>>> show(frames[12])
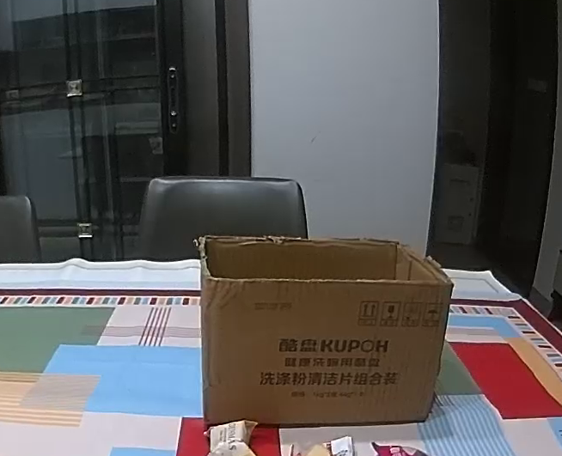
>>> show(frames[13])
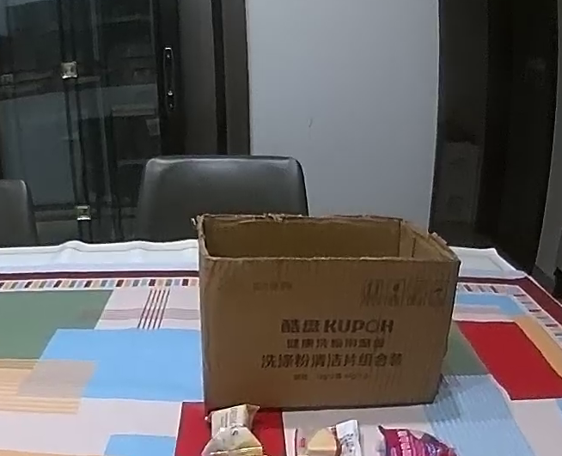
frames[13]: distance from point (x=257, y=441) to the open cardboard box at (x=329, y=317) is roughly 0.12 m
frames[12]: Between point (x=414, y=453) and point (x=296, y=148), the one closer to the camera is point (x=414, y=453).
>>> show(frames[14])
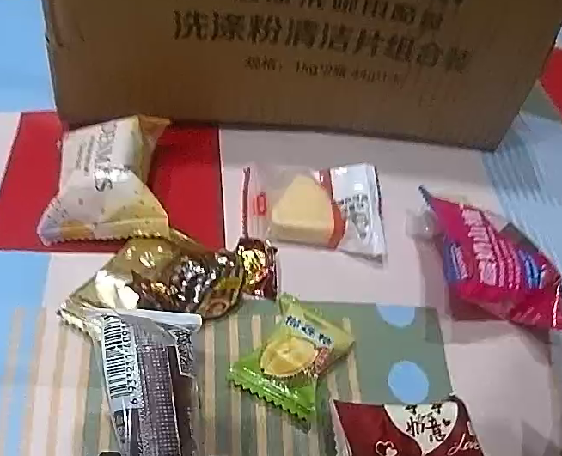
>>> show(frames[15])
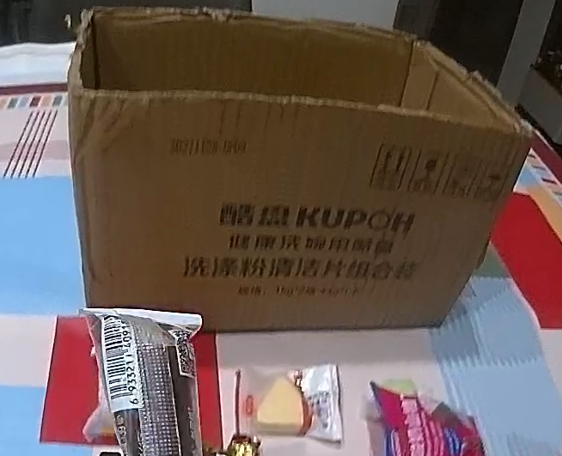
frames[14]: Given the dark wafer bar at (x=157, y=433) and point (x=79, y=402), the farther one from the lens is point (x=79, y=402).
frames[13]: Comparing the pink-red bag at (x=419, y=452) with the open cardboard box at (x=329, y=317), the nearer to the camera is the pink-red bag.
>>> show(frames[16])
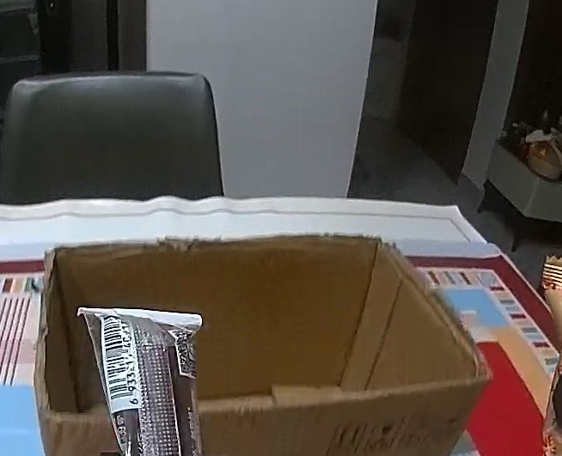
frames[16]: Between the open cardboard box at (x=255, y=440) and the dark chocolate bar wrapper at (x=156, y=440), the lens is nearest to the dark chocolate bar wrapper.
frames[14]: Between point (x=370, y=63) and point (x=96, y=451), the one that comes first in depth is point (x=96, y=451).
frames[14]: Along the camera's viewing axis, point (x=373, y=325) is 0.20 m out.
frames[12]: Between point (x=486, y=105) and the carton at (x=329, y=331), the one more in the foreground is the carton at (x=329, y=331).
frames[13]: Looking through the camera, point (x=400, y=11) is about 1.51 m away.
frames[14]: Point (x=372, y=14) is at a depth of 0.21 m.
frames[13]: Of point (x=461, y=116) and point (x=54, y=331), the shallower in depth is point (x=54, y=331).
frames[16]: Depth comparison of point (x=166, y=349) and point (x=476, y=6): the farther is point (x=476, y=6).
